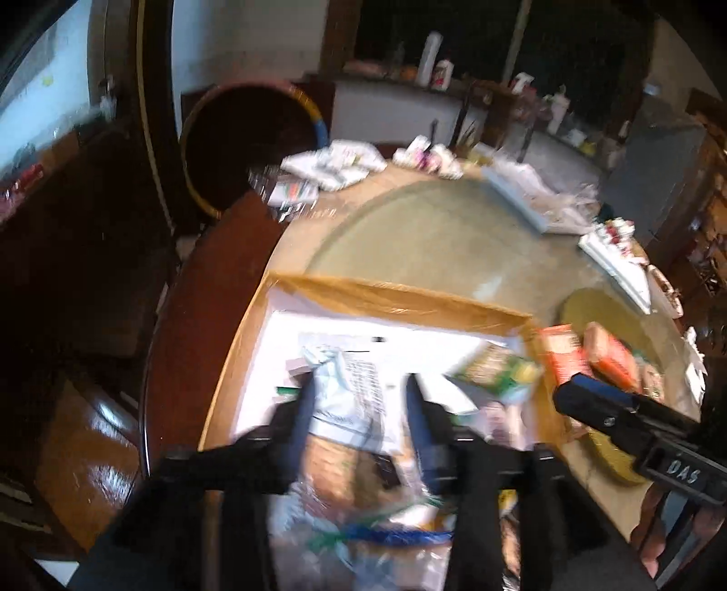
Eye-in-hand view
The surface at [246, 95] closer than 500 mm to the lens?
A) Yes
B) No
B) No
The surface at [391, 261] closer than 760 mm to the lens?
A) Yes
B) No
A) Yes
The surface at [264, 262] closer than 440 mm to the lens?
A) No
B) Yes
B) Yes
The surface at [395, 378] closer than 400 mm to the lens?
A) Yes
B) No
A) Yes
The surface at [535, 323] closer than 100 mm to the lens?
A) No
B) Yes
A) No
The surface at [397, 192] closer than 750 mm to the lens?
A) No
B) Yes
B) Yes
